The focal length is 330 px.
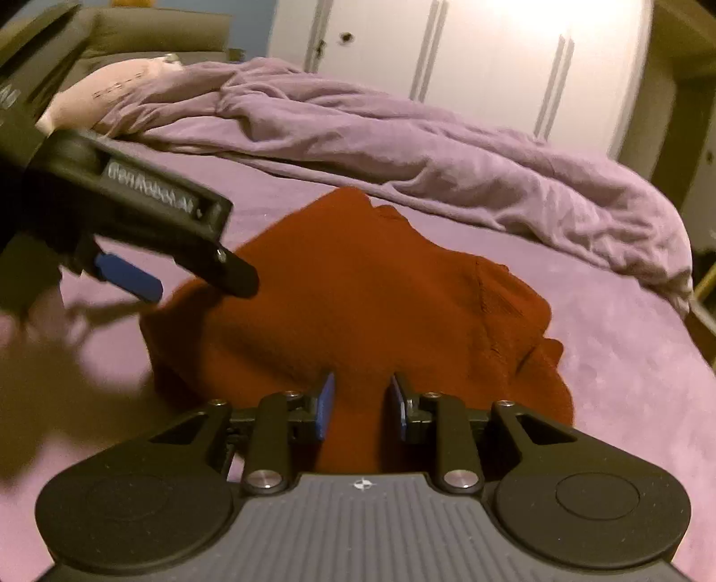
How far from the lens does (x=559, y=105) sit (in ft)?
5.006

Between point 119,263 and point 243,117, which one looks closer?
point 119,263

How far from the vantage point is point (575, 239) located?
0.474 metres

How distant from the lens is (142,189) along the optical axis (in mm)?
102

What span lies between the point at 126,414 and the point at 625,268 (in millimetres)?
678

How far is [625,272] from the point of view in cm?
45.9

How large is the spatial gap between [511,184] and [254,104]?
1.656 feet

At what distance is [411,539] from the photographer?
1.68 inches

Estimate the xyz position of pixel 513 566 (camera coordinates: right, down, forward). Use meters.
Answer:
(0.022, 0.039, 0.034)

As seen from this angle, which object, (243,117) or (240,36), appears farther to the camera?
(240,36)

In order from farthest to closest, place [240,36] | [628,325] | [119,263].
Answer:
[240,36] → [628,325] → [119,263]

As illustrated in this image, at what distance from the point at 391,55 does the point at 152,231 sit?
2.331m

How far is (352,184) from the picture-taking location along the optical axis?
19.67 inches

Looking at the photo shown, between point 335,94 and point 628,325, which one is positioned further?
point 335,94

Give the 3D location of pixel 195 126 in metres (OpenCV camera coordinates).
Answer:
(-0.368, -0.385, 0.595)

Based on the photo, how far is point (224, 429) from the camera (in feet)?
0.256

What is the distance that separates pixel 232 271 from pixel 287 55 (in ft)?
8.862

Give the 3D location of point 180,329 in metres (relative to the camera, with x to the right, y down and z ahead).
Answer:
(-0.087, 0.013, 0.142)

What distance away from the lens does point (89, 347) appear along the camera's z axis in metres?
0.159

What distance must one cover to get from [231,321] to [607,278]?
53.0cm

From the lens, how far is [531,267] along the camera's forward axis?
1.286 feet

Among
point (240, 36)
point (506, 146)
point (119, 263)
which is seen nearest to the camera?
point (119, 263)

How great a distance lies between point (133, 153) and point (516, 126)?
202.6 centimetres
